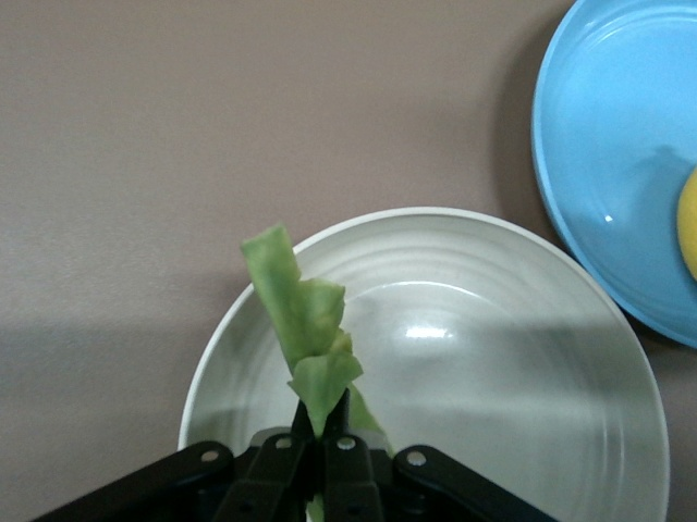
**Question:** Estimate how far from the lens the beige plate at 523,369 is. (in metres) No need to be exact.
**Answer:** roughly 0.19 metres

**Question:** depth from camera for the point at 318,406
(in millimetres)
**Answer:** roughly 133 millimetres

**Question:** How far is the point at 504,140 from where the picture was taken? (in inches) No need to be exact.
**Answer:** roughly 8 inches

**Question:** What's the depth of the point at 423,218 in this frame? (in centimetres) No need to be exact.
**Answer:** roughly 18 centimetres

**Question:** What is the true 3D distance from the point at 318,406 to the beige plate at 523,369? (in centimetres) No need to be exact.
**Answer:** roughly 11 centimetres

